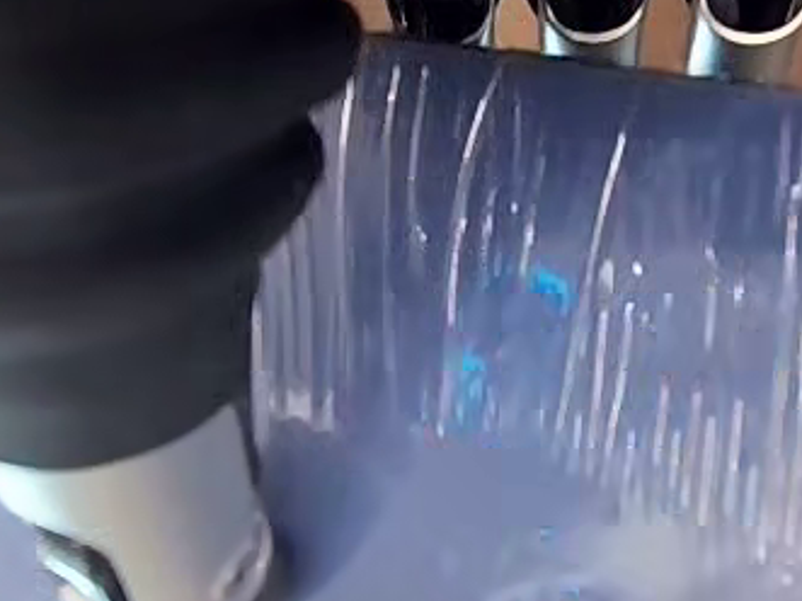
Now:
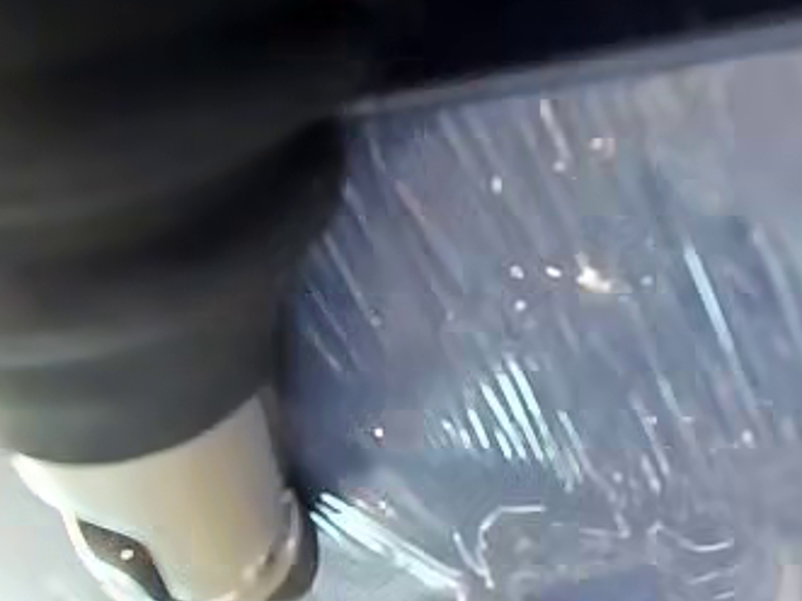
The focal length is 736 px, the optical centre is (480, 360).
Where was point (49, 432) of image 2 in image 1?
on the gripper
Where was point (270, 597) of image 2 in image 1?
on the gripper
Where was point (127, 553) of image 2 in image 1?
on the gripper
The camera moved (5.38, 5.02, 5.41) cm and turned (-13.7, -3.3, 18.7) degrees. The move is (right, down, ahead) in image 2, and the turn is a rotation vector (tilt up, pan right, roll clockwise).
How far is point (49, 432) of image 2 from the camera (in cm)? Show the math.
Match in image 1: it moves with the camera, so can't triangulate
Depth ≈ 6.2 cm
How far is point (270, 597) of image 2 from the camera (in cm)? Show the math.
Match in image 1: it moves with the camera, so can't triangulate
Depth ≈ 9.2 cm
